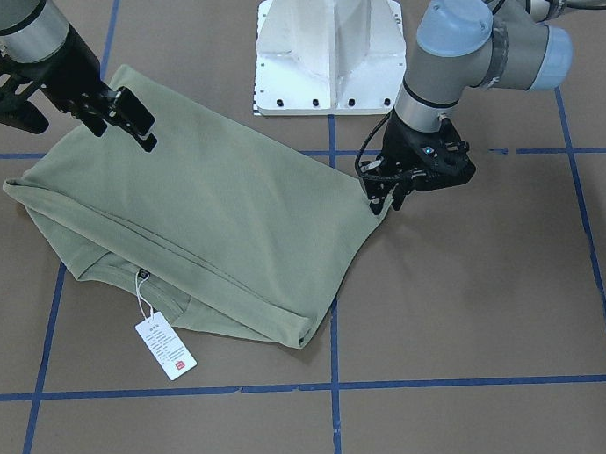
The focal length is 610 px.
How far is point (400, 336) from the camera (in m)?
0.87
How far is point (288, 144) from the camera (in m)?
1.00
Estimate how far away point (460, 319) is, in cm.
88.6
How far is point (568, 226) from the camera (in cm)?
96.4
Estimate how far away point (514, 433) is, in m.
0.82
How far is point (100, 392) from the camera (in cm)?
81.7
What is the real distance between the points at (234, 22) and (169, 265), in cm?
52.2
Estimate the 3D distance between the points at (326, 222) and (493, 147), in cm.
32.1
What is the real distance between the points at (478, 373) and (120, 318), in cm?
51.2
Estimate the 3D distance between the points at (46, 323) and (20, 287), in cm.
7.9
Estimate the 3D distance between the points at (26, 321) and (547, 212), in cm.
79.3
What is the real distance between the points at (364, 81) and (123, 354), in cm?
60.0
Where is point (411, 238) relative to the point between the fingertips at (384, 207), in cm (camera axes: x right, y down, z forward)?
4.2, 4.7, 0.4
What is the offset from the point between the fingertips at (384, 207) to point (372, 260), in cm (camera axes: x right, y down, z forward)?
-1.8, 8.3, -1.8
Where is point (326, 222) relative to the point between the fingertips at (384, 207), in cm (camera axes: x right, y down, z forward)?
-8.8, 2.6, -1.9
